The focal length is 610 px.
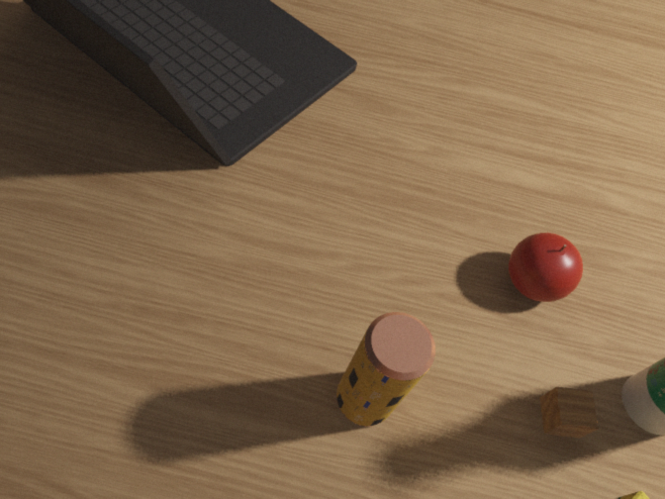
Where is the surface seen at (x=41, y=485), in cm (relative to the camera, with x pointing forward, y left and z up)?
(48.0, 23.2, -18.8)

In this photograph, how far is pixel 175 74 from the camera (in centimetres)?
70.9

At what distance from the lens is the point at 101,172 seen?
63.8cm

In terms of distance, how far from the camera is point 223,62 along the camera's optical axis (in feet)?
2.391

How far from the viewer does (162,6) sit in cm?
76.2

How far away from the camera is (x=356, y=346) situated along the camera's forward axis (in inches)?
23.01

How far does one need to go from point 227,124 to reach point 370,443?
374 millimetres

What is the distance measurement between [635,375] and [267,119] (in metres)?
0.464

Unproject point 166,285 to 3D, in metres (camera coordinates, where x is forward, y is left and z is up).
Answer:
(0.585, 0.160, -0.035)

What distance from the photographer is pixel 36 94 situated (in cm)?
67.7

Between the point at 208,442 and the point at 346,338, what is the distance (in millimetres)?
159

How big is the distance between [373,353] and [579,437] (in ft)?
0.842

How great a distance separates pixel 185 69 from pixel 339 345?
14.81 inches

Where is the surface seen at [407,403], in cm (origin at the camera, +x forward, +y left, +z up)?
(56.4, -6.8, -14.1)

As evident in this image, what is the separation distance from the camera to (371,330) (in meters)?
0.448

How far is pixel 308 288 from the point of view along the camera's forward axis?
1.993 ft

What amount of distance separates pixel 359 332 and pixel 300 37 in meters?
0.399

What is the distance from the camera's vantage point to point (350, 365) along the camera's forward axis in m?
0.494
